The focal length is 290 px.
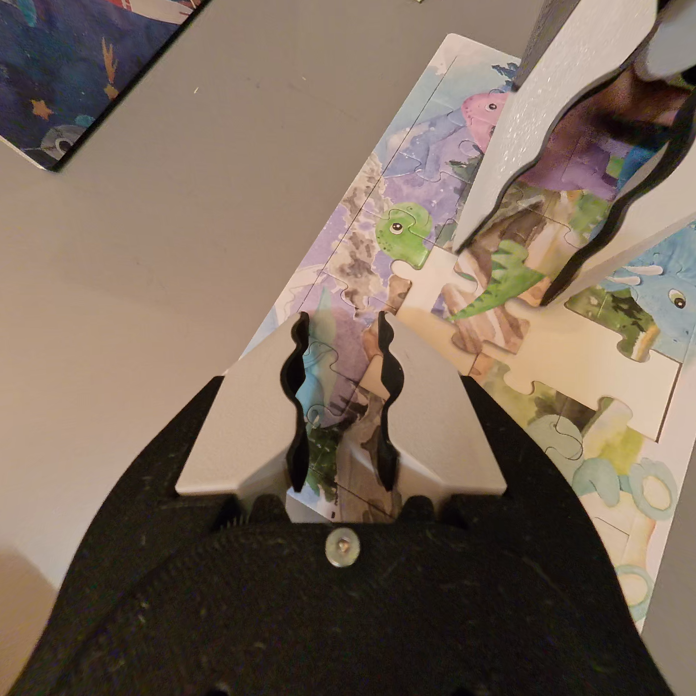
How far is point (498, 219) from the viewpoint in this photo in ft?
0.554

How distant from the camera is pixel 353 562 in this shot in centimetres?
4.9

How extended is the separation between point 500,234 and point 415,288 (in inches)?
2.35

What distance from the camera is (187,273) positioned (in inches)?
6.38

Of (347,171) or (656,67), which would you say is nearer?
(656,67)

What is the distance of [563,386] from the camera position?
149 millimetres

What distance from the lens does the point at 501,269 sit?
0.162 metres

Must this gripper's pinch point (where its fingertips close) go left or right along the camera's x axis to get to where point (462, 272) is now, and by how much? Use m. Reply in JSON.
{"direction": "right", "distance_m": 0.064}

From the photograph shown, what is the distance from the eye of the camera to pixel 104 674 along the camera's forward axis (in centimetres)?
3.8

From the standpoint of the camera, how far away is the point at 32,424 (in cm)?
14.4

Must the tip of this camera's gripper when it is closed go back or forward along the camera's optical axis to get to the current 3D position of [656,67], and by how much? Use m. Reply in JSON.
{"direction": "back", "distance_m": 0.037}

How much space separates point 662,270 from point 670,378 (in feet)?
0.198

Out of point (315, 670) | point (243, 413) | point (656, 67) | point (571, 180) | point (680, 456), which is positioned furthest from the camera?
point (571, 180)

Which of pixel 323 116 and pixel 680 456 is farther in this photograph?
pixel 323 116

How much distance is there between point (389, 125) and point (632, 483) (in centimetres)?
23.6

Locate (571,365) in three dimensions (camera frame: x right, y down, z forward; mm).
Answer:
(115, 9, 151)

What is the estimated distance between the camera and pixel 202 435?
7.5 cm

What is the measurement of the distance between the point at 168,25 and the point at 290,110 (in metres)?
0.100

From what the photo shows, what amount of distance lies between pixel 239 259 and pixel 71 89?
0.137 m

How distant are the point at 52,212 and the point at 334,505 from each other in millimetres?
227

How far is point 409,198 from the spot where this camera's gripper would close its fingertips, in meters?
0.084

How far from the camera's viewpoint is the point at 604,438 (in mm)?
143

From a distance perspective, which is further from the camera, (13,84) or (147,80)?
(147,80)

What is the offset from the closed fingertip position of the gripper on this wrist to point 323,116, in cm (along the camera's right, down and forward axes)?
(-1.6, -13.2, 3.2)

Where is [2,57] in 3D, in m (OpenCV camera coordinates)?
(-0.170, -0.143, 0.144)

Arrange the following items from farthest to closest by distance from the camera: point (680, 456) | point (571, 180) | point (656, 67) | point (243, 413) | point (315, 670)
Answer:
point (571, 180)
point (680, 456)
point (656, 67)
point (243, 413)
point (315, 670)

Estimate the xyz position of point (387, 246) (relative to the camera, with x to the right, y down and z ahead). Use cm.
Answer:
(2.3, -5.8, 16.6)
